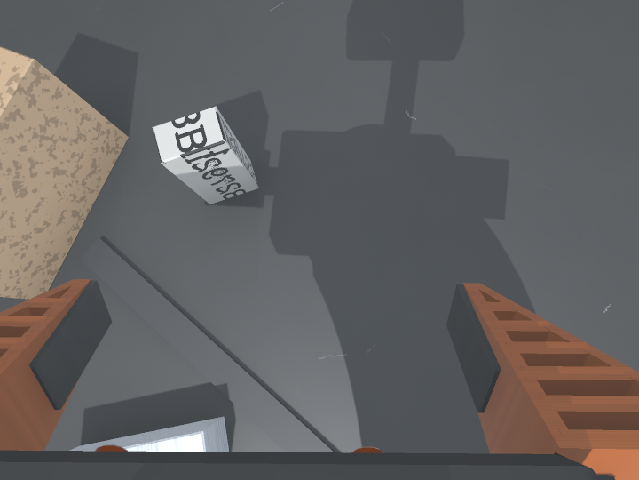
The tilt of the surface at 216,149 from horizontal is 89°.
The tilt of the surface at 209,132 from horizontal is 0°.
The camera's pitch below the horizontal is 77°.
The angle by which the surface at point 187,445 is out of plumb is 90°.
